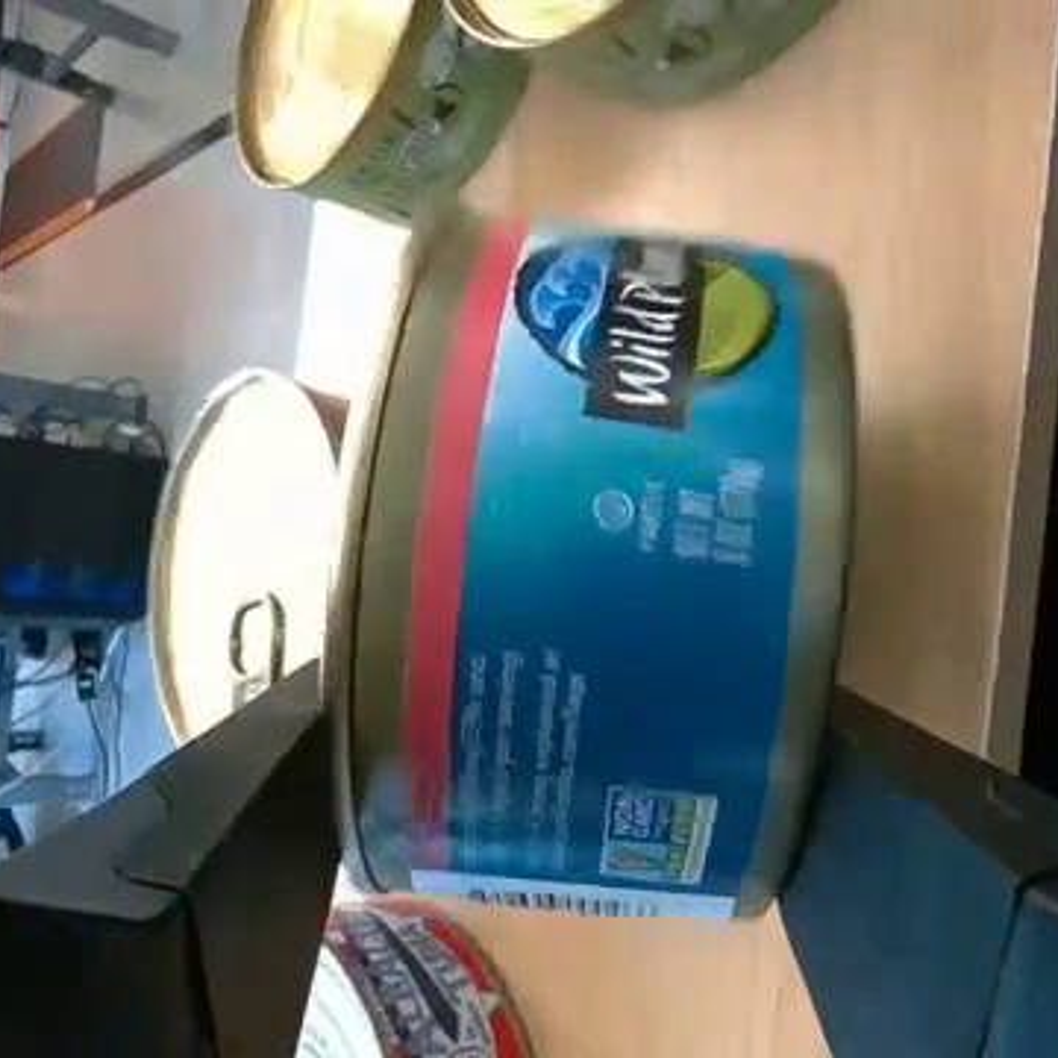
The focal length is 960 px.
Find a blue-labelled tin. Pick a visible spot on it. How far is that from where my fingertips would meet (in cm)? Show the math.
Where the fingertips would meet: at (554, 704), depth ≈ 11.0 cm
Blue-labelled tin: at (592, 574), depth ≈ 7.8 cm
Forward = object depth − fingertip depth = 7.8 − 11.0 = -3.2 cm
Right of the fingertips ≈ 0.0 cm
Down from the fingertips ≈ -1.6 cm
Distance = √(forward² + right² + down²) = √((-3.2)² + 0.0² + (-1.6)²) = 3.6 cm
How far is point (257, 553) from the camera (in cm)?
19.3
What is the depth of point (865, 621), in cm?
13.4
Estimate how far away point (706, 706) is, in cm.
8.0
